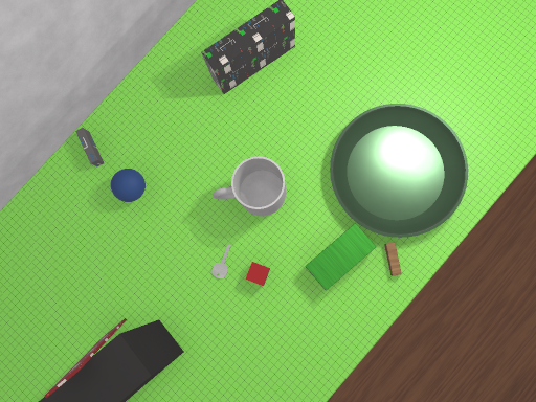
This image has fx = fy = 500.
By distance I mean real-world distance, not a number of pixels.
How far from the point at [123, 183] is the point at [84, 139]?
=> 0.12 m
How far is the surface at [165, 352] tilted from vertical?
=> 0°
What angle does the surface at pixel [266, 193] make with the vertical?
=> 90°
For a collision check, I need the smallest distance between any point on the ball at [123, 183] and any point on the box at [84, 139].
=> 0.04 m
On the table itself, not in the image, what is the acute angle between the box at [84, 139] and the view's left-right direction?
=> 63°
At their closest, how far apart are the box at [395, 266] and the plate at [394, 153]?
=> 0.01 m
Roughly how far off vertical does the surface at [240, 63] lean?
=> 0°
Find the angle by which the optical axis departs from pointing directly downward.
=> 9°
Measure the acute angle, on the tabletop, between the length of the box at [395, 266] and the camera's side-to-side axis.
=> 80°
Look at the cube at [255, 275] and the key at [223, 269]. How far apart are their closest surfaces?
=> 0.03 m
